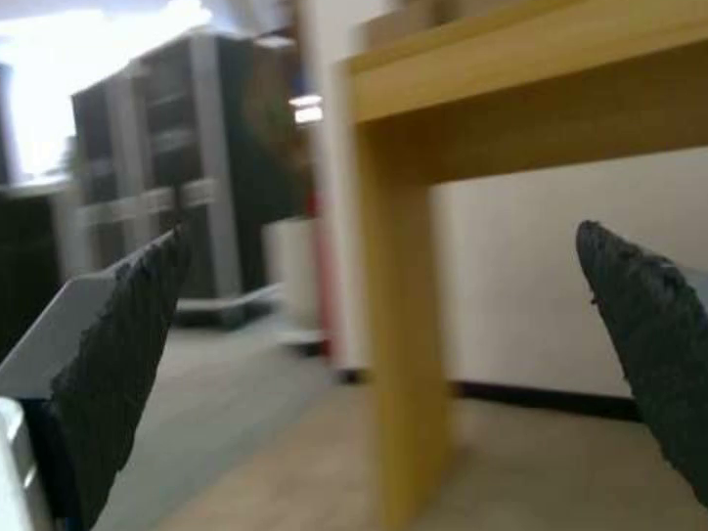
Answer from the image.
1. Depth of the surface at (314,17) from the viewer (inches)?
around 66.1 inches
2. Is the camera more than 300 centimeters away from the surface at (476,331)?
no
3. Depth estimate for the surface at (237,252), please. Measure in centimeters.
around 285.5 centimeters
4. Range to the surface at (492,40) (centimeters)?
around 77.2 centimeters
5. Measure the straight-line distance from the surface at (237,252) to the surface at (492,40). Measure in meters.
around 2.297 meters
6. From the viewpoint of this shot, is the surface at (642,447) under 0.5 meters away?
no
